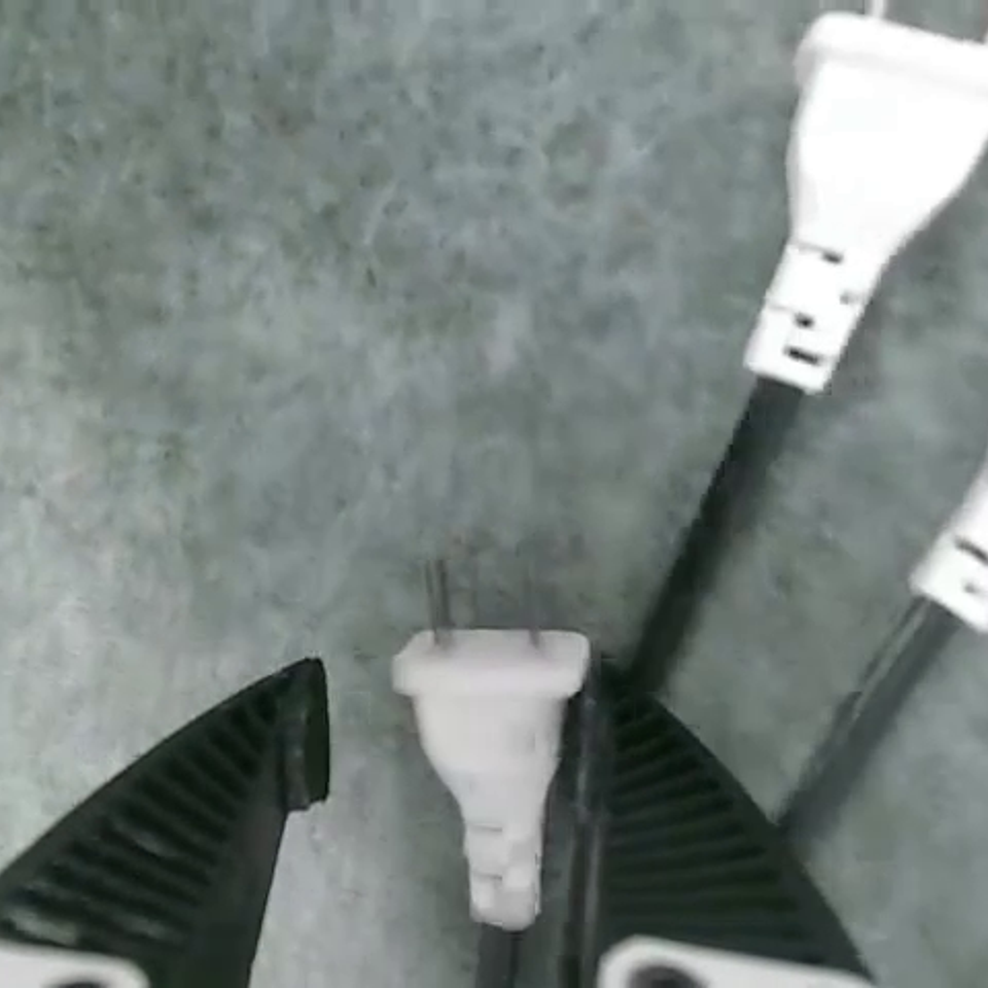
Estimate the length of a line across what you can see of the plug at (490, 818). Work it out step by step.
Real size ≈ 4.5 cm
Opposite edges: (490, 630), (490, 925)
Size in pixels = 925 − 630 = 295 px
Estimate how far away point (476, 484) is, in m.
0.131
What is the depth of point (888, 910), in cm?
12.9
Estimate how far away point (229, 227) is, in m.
0.134
